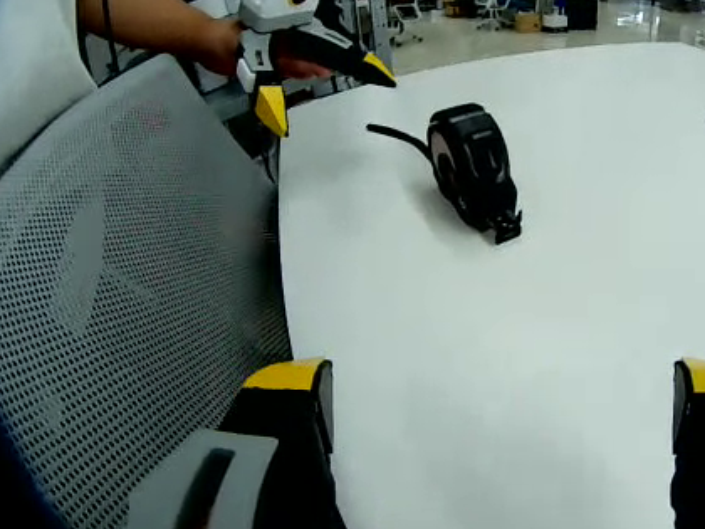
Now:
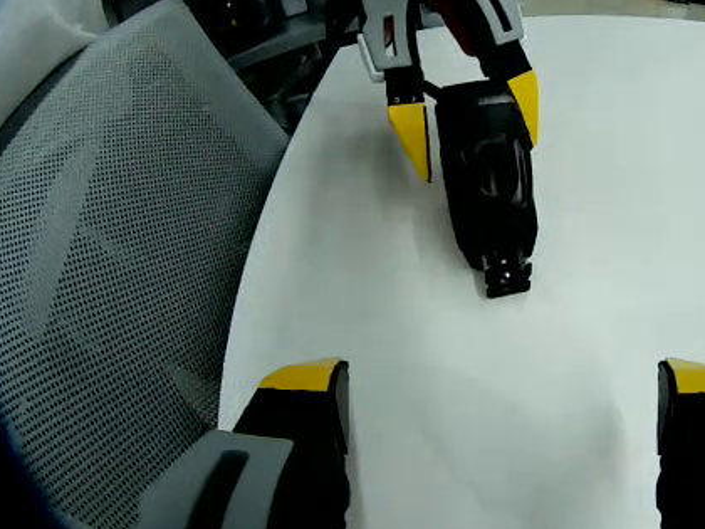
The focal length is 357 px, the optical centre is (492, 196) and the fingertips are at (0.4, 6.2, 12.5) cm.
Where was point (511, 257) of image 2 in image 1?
[503, 215]
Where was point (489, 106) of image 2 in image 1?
[458, 122]
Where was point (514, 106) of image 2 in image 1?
[488, 115]
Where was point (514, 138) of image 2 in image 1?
[496, 132]
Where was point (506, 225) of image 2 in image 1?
[496, 198]
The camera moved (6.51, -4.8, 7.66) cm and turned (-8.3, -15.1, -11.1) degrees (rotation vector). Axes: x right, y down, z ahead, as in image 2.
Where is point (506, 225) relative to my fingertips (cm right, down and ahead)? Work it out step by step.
Match in image 1: (496, 198)
Lens distortion: small
With the camera's turn undone = (496, 198) rotated by (8.3, 15.1, 11.1) degrees = (597, 155)
Shift in x = 597 - 506 = 91 px
Pixels from centre = 597 - 492 = 105 px
Depth = (focal length × move right - pixels from centre × move ahead) / shift = (357 × 6.51 - 105 × 7.66) / 91 = (2324.07 - 804.3) / 91 = 1519.77 / 91 = 16.7 cm
Right of the camera = (x - centre x) × depth / focal length = (506 - 492) × 16.7 / 357 = 0.7 cm
Down from the camera = (y - centre y) × depth / focal length = (225 - 196) × 16.7 / 357 = 1.4 cm
Offset = (right, down, depth) - fingertips = (0.7, 1.4, 16.7) - (0.4, 6.2, 12.5) = (0.3, -4.8, 4.2) cm
Between the fingers? no
